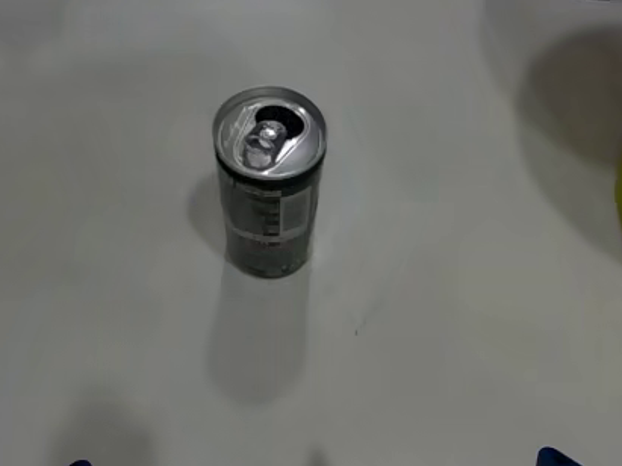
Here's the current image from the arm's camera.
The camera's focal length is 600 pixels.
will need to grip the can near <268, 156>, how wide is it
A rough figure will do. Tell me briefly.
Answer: Approximately 2 inches.
